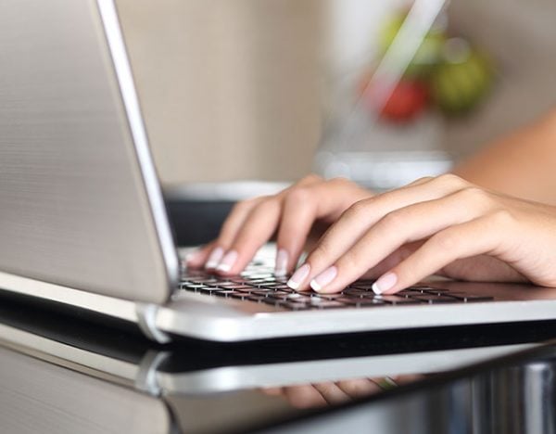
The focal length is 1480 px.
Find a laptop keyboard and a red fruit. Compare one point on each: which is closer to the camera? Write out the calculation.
Laptop keyboard: at (296, 301), depth ≈ 62.3 cm
Red fruit: at (402, 100), depth ≈ 203.2 cm
Compare the depths: 62.3 < 203.2
Closer: laptop keyboard
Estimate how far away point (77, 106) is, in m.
0.589
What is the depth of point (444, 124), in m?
2.166
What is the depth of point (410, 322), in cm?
60.8
